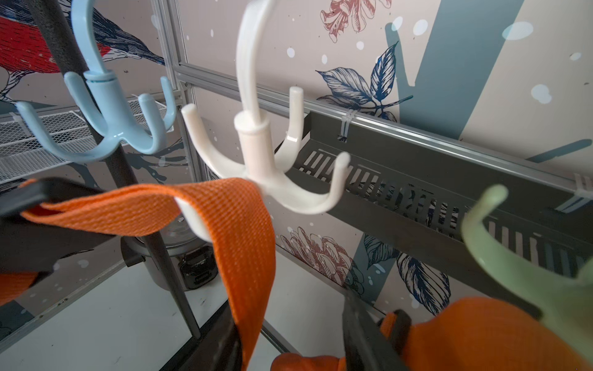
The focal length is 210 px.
1. What is the forward (approach-axis) distance from the jaw tips to the light-blue hook near (114, 122)? Use a full sentence.
In the pointing direction, the distance still to close between the jaws and the light-blue hook near (114, 122) is 76 mm.
2. Please say if the light-blue hook near (114, 122) is on the left or right of the tool. Use a full sentence.
Relative to the gripper, the light-blue hook near (114, 122) is on the left.
